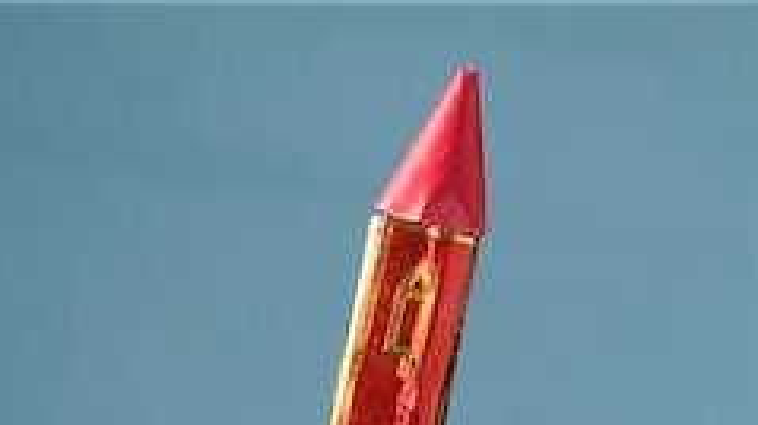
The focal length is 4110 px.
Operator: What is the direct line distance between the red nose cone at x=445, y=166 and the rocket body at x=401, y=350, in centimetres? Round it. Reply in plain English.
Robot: The 3D distance between the red nose cone at x=445, y=166 and the rocket body at x=401, y=350 comes to 4cm.
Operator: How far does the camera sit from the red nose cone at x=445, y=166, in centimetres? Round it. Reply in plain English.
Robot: As far as I can tell, the red nose cone at x=445, y=166 is 87cm from the camera.
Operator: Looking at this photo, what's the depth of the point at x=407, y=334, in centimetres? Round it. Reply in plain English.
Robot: The point at x=407, y=334 lies at roughly 86cm from the camera.
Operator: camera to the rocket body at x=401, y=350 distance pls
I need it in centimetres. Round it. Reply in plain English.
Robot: The z-distance from the camera to the rocket body at x=401, y=350 is 87cm.
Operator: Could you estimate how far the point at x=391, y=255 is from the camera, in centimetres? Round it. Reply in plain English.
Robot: From the lens, the point at x=391, y=255 is about 86cm away.
